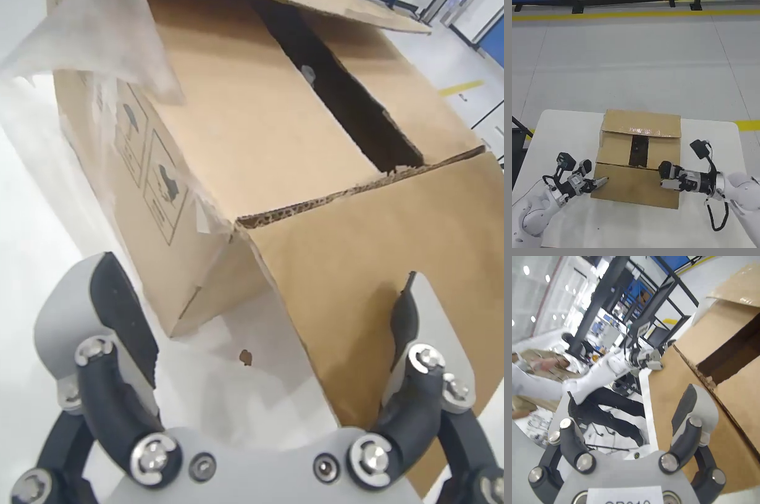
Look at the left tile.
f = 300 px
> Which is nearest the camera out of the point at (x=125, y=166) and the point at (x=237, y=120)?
The point at (x=237, y=120)
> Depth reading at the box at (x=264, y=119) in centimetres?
Approximately 14 cm
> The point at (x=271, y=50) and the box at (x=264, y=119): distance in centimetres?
Approximately 7 cm
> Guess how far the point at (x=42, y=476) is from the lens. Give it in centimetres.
Approximately 7 cm
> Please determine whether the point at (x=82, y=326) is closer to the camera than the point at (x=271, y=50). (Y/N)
Y
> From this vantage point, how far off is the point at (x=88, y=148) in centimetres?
Approximately 23 cm
